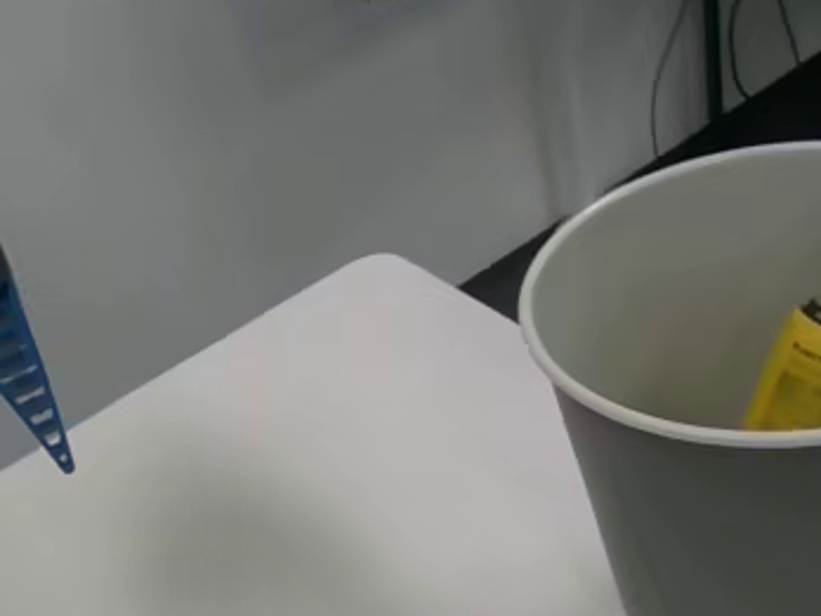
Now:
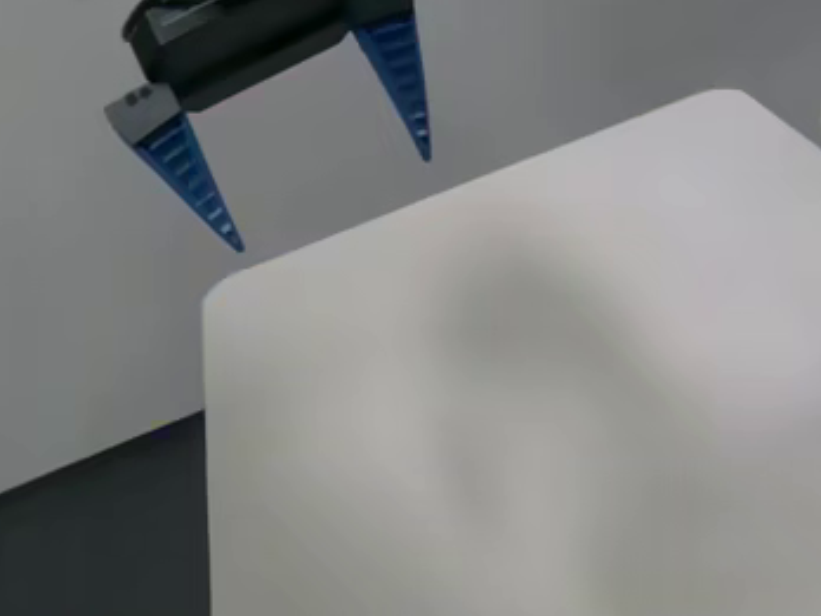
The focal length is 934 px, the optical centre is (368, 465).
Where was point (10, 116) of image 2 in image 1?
out of view
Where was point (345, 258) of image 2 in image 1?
[6, 505]
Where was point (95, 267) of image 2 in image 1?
out of view
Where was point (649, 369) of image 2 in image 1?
[382, 587]
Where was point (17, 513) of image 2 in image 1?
out of view
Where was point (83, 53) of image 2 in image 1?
out of view
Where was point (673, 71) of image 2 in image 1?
[314, 220]
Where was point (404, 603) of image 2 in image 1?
out of view
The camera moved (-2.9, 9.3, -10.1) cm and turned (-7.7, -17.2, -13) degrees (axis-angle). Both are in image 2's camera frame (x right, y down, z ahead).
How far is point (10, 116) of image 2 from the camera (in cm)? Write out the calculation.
Same point in image 1: out of view, so can't triangulate
Depth ≈ 161.4 cm
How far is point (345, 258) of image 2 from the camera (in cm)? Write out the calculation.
Same point in image 1: (6, 505)
Lens distortion: small
Corrected for the turn = (6, 505) rotated by (7.7, 17.2, 13) degrees = (314, 334)
Parallax in y = 334 − 258 = 76 px
Pixels from centre = 334 − 465 = -131 px
Depth = (focal length × move down − pixels from centre × move ahead) ÷ parallax = (934 × 9.3 − (-131) × (-10.1)) ÷ 76 = (8686.2 − 1323.1) ÷ 76 = 7363.1 ÷ 76 = 96.9 cm
